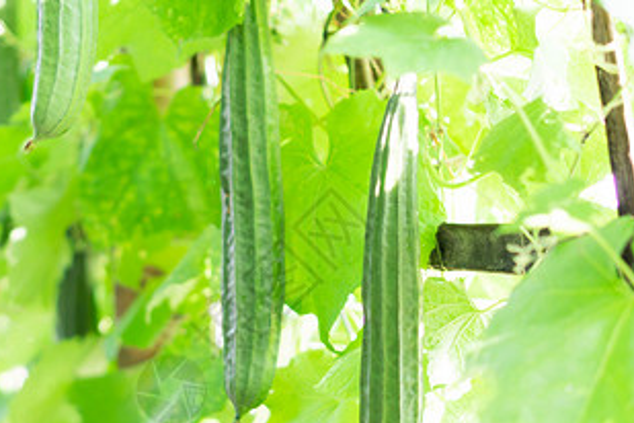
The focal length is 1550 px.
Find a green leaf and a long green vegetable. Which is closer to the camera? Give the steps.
Green leaf: pixel (327, 202), depth: about 129.9 cm
Long green vegetable: pixel (390, 313), depth: about 110.2 cm
Compare the depths: 110.2 < 129.9
Closer to the camera: long green vegetable
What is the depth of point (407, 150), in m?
1.110
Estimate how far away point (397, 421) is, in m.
1.099
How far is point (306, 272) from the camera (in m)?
1.267
